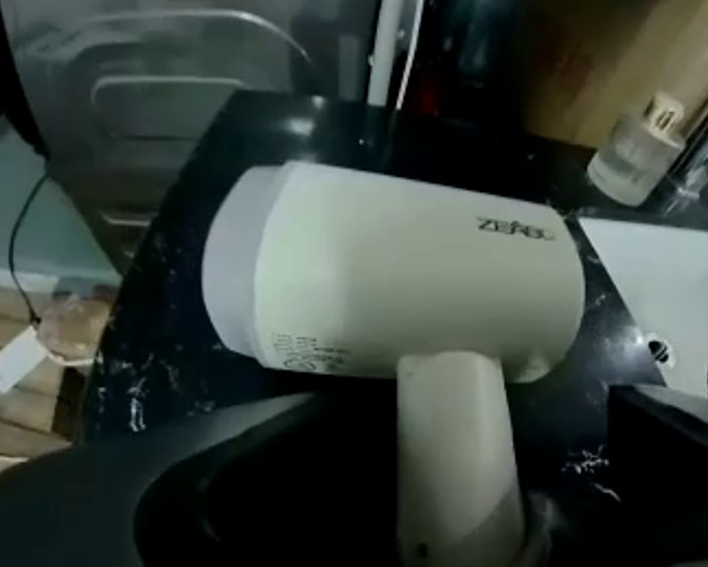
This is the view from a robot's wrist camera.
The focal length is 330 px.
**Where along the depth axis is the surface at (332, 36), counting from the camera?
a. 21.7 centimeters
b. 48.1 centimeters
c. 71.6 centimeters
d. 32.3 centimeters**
d.

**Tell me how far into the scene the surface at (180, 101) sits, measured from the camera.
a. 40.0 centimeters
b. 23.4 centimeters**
a.

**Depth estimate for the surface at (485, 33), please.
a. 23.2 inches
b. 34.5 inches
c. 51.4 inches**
b.

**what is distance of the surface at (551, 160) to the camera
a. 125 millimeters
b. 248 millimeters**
b.

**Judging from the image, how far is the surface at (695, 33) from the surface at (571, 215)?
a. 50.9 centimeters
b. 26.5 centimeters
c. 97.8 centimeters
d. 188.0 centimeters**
b.

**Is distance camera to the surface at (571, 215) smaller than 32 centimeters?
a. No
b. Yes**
b.

